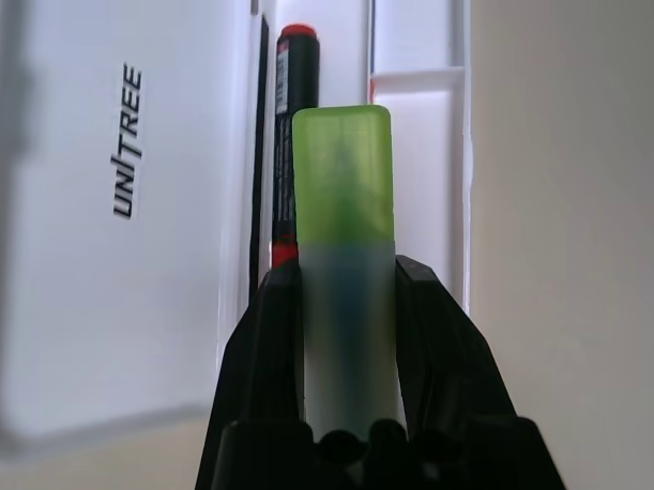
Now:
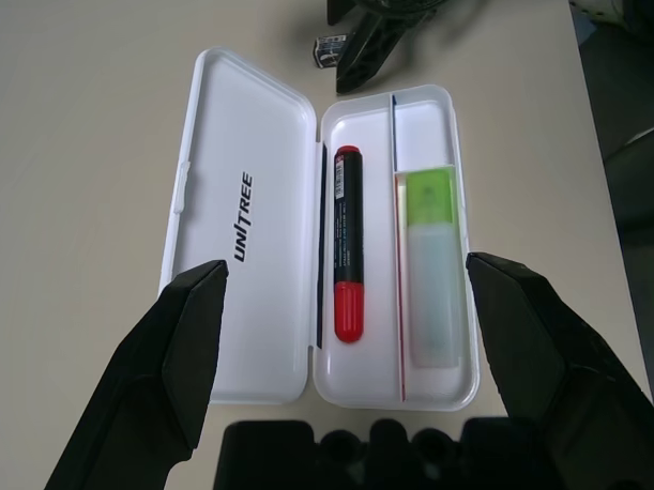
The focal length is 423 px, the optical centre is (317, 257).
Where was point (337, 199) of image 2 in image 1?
[278, 114]
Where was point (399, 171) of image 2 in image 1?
[378, 74]
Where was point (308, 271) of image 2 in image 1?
[237, 224]
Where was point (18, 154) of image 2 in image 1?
out of view
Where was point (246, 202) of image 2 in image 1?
[132, 118]
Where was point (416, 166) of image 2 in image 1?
[405, 66]
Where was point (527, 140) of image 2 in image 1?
[575, 33]
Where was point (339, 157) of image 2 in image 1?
[283, 44]
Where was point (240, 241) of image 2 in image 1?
[122, 184]
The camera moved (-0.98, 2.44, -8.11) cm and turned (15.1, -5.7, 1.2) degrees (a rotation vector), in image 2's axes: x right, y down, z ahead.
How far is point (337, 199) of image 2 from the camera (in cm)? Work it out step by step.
Same point in image 1: (278, 114)
Lens distortion: small
With the camera's turn undone = (278, 114) rotated by (-15.1, 5.7, -1.2) degrees = (320, 231)
Disparity in y = 231 - 199 = 32 px
Pixels from centre = 231 - 257 = -26 px
Depth = (focal length * move down - pixels from centre * move ahead) / disparity = (423 * 2.44 - (-26) * (-8.11)) / 32 = (1032.12 - 210.86) / 32 = 821.26 / 32 = 25.7 cm
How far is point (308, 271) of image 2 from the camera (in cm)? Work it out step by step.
Same point in image 1: (237, 224)
Lens distortion: small
With the camera's turn undone = (237, 224) rotated by (-15.1, 5.7, -1.2) degrees = (280, 337)
Disparity in y = 337 - 271 = 66 px
Pixels from centre = 337 - 257 = 80 px
Depth = (focal length * move down - pixels from centre * move ahead) / disparity = (423 * 2.44 - 80 * (-8.11)) / 66 = (1032.12 - (-648.8)) / 66 = 1680.92 / 66 = 25.5 cm
